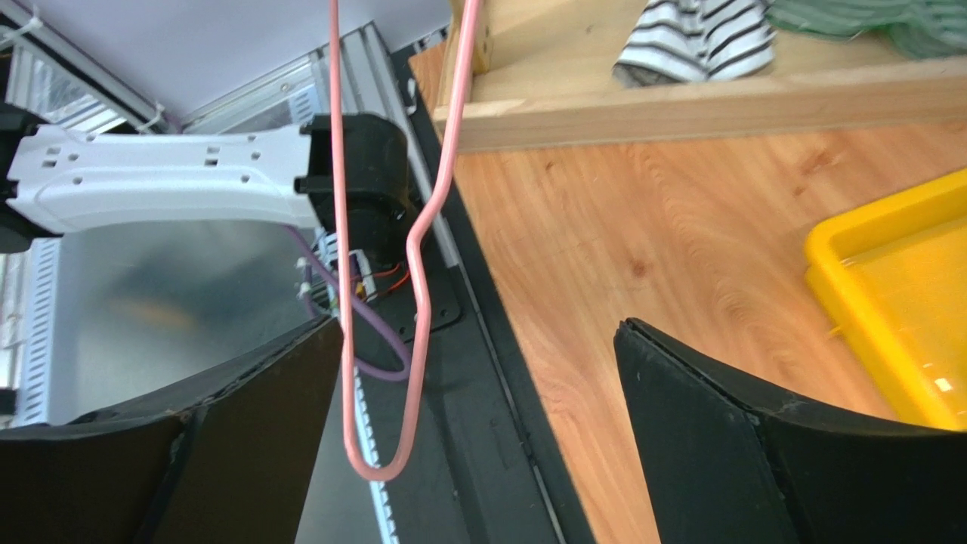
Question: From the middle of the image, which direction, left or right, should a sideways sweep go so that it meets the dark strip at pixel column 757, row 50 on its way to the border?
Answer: right

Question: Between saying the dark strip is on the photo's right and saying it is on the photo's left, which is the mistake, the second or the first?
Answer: the second

